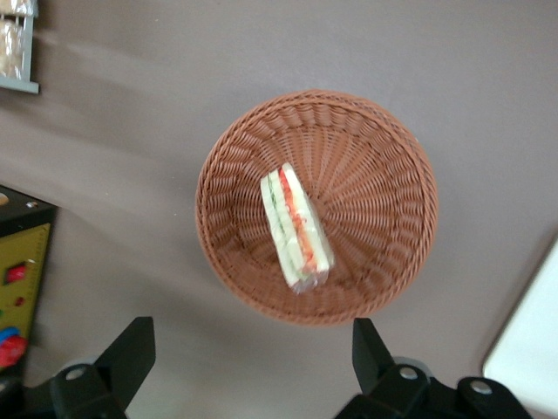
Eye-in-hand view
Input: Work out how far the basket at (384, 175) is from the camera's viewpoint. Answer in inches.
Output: I'd estimate 17.1 in.
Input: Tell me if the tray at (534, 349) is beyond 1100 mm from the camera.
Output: no
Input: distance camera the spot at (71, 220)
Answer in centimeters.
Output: It's roughly 49.8 cm from the lens.
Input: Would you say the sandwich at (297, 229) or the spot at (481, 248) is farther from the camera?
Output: The spot at (481, 248), I'd say.
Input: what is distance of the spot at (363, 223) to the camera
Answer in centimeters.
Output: The spot at (363, 223) sits about 44.6 cm away.
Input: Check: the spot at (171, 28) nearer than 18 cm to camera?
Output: no
